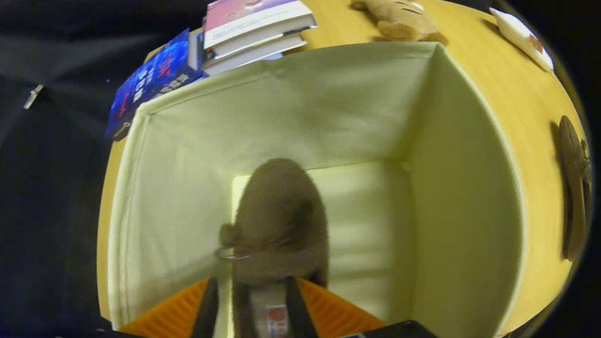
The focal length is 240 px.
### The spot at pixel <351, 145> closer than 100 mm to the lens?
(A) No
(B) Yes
A

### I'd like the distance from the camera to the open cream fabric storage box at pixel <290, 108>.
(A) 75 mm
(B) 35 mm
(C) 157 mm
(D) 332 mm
C

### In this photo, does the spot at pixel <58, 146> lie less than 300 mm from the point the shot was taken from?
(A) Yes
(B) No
B

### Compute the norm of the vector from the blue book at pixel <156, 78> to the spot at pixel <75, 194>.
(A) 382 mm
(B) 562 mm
B

